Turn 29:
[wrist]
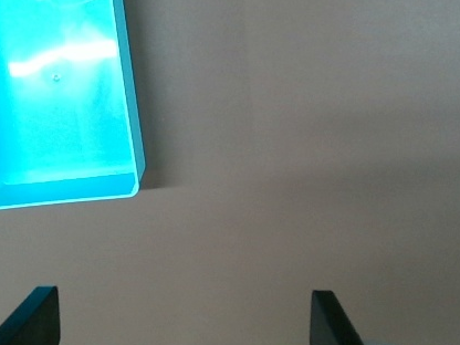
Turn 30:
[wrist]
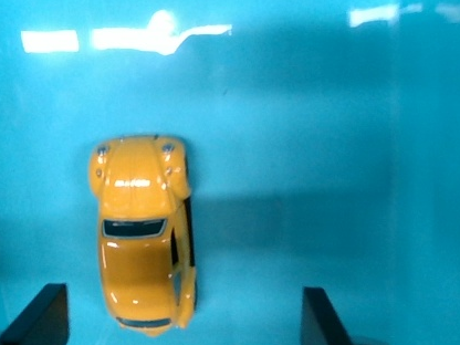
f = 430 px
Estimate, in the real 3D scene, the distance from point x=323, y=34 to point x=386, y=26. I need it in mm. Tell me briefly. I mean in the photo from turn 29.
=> 88 millimeters
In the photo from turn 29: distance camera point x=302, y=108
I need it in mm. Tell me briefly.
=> That's 617 millimeters.
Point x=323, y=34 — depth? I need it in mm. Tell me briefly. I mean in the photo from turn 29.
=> It's 594 millimeters away.
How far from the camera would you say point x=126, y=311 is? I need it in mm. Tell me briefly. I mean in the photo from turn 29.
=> Estimated at 683 millimeters.
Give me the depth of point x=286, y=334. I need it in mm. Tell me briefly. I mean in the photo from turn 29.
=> Approximately 695 millimeters.
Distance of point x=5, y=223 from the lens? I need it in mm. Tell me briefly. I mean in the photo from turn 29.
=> That's 648 millimeters.
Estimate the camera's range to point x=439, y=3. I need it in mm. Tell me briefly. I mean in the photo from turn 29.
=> That's 588 millimeters.
